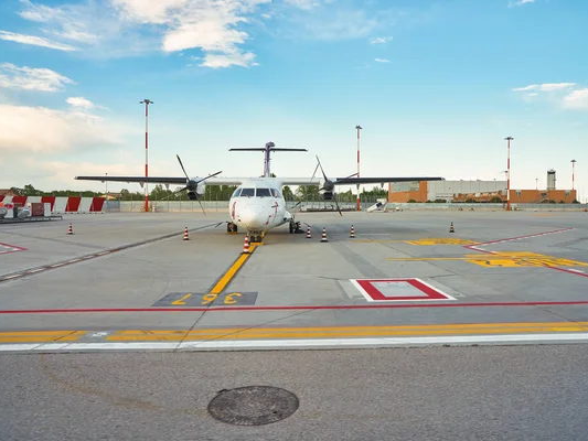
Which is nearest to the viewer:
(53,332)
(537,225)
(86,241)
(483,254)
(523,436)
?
(523,436)

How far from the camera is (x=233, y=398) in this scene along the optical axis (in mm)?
3681

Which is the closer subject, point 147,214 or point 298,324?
point 298,324

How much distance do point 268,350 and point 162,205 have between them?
2625 inches

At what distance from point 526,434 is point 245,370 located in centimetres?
251

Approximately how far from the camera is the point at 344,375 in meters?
4.12

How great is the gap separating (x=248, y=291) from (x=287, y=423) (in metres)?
5.14

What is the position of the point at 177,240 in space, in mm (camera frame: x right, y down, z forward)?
(-5196, 911, 19148)

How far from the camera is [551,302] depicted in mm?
7042

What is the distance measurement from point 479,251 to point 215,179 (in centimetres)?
1461

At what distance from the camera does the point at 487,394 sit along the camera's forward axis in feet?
12.0

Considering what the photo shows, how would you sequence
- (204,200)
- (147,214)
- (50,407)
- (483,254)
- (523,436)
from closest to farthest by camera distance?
(523,436) → (50,407) → (483,254) → (147,214) → (204,200)

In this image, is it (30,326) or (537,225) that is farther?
(537,225)

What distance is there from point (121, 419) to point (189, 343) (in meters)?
1.82

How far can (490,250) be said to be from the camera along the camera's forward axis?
14949mm

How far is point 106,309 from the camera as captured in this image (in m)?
6.98

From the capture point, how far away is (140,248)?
52.6ft

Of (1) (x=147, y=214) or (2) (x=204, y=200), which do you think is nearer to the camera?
(1) (x=147, y=214)

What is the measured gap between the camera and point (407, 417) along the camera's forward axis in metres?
3.29

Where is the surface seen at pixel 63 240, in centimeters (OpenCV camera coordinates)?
(-1022, 91, 1926)

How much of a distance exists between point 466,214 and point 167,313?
55381 mm

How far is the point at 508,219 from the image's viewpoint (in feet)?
127

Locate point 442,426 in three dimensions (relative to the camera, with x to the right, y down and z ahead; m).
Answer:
(1.12, 1.54, 3.15)
